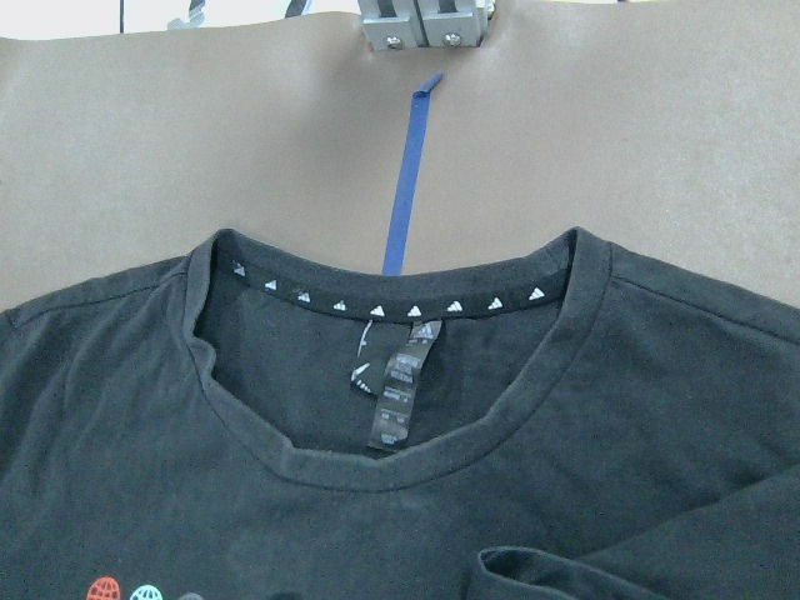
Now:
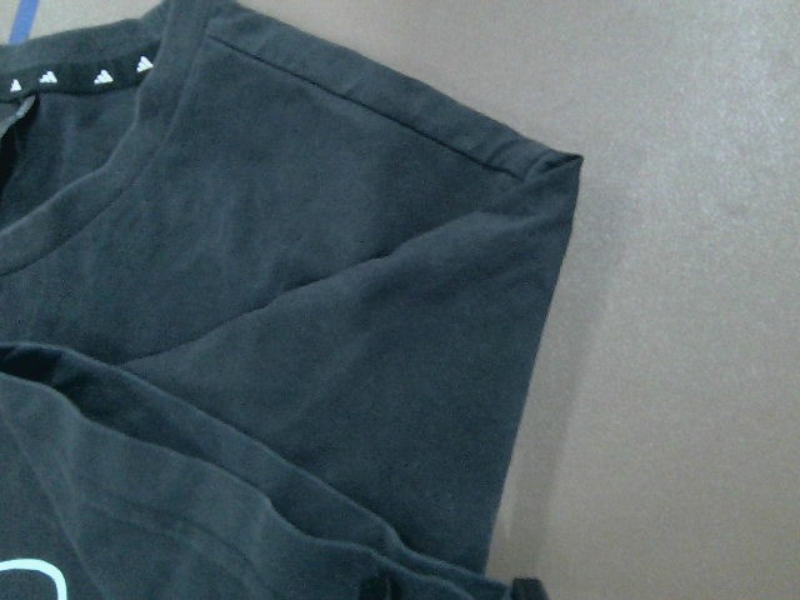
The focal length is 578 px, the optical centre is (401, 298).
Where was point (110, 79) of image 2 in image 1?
[500, 305]
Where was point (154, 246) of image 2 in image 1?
[582, 450]
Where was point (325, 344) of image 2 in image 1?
[779, 536]
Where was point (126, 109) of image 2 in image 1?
[521, 330]
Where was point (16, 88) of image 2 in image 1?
[416, 313]
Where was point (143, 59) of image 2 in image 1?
[536, 290]
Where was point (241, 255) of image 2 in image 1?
[672, 457]
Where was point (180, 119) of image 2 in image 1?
[590, 342]
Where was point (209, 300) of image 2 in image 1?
[649, 497]
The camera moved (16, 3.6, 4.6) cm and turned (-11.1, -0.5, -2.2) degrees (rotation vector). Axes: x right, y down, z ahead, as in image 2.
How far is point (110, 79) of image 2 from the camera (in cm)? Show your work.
Match in image 1: (500, 305)
Lens distortion: small
Corrected for the turn = (500, 305) rotated by (11.1, 0.5, 2.2) degrees = (509, 196)
Disparity in x = 509 − 110 = 399 px
Pixels from centre = 509 − 401 = 108 px
Depth = (focal length × move right − pixels from centre × move ahead) ÷ disparity = (578 × 16 − 108 × 4.6) ÷ 399 = (9248 − 496.8) ÷ 399 = 8751.2 ÷ 399 = 21.9 cm
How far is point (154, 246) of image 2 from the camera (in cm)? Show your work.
Match in image 1: (582, 450)
Lens distortion: small
Corrected for the turn = (582, 450) rotated by (11.1, 0.5, 2.2) degrees = (578, 342)
Disparity in x = 578 − 154 = 424 px
Pixels from centre = 578 − 401 = 177 px
Depth = (focal length × move right − pixels from centre × move ahead) ÷ disparity = (578 × 16 − 177 × 4.6) ÷ 424 = (9248 − 814.2) ÷ 424 = 8433.8 ÷ 424 = 19.9 cm
